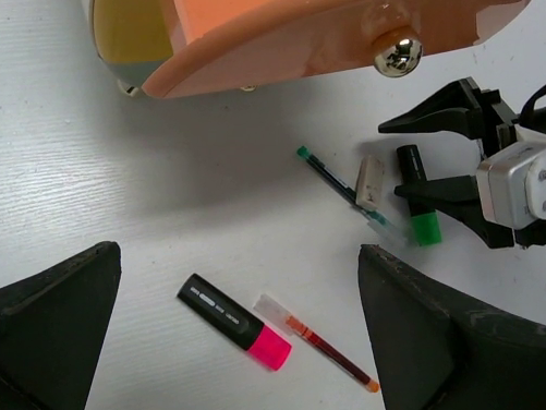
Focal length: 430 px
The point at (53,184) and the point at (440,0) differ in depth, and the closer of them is the point at (440,0).
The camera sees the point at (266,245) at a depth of 0.381 metres.
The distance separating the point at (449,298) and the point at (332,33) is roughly 0.121 metres.
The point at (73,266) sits 0.113 metres from the camera.
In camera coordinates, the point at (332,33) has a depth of 0.175 metres.
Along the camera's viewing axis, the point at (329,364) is 0.386 metres out.
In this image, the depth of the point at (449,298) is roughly 0.096 metres.
